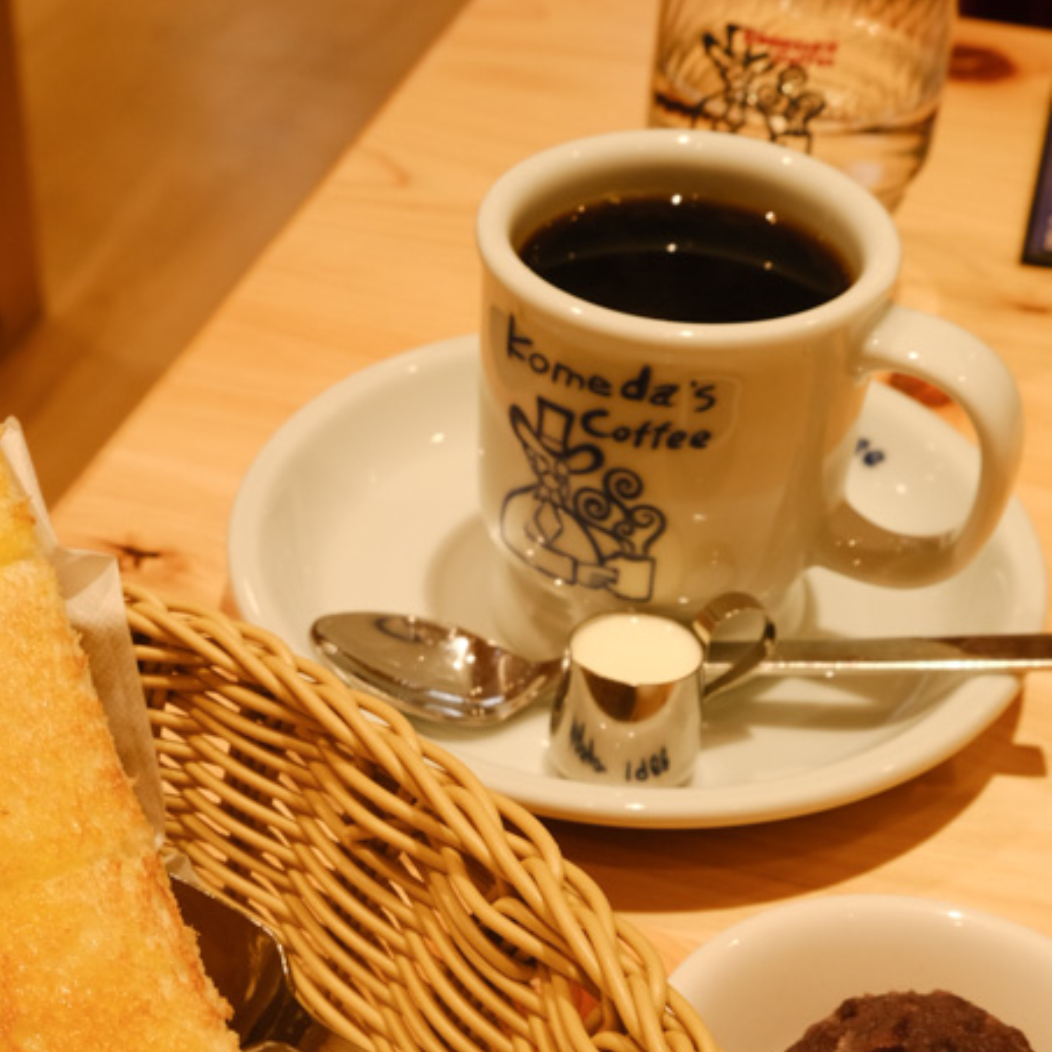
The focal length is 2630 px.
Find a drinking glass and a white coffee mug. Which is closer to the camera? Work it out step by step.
Drinking glass: pixel (811, 10), depth ≈ 54.8 cm
White coffee mug: pixel (701, 396), depth ≈ 43.8 cm
Depths: 43.8 < 54.8
Answer: white coffee mug
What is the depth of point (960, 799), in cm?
46.4
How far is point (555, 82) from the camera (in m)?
0.668
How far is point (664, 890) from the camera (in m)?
0.448
